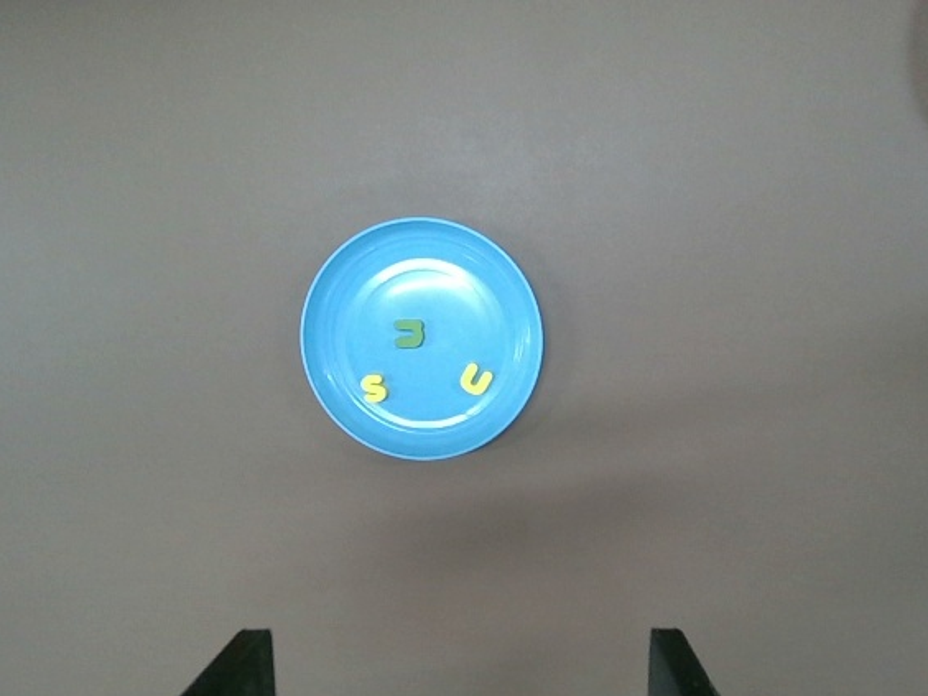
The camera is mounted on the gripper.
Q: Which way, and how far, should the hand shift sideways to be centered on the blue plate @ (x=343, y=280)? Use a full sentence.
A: Compared with the fingertips, the blue plate @ (x=343, y=280) sits off to the side by 0.123 m to the left.
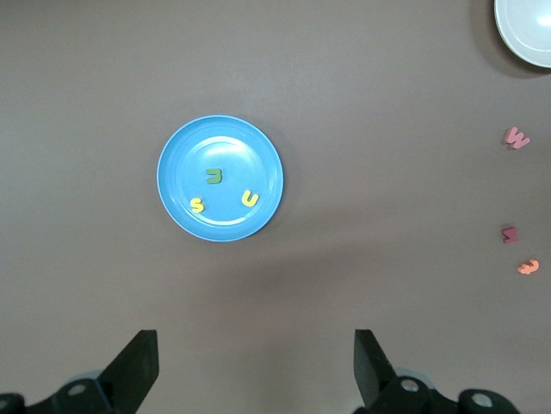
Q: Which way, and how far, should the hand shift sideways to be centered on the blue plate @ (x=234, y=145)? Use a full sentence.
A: Compared with the fingertips, the blue plate @ (x=234, y=145) sits off to the side by 0.059 m to the left.
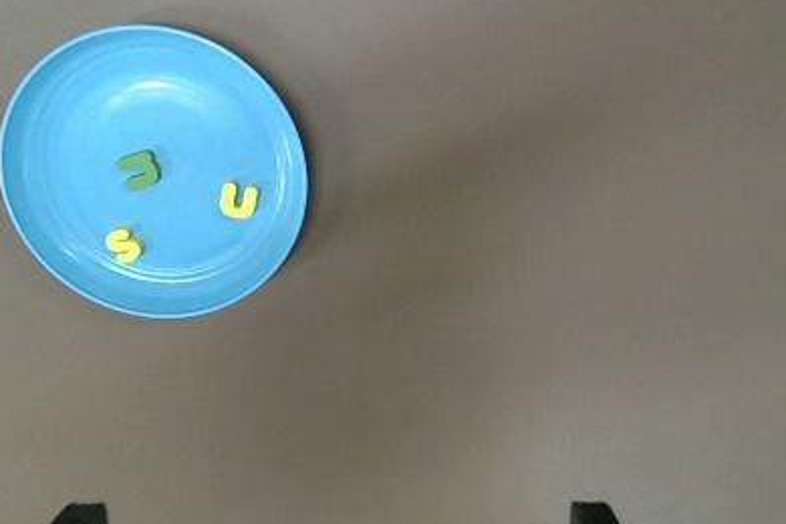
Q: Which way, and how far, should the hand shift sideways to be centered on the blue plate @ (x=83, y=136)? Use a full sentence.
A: Compared with the fingertips, the blue plate @ (x=83, y=136) sits off to the side by 0.193 m to the left.
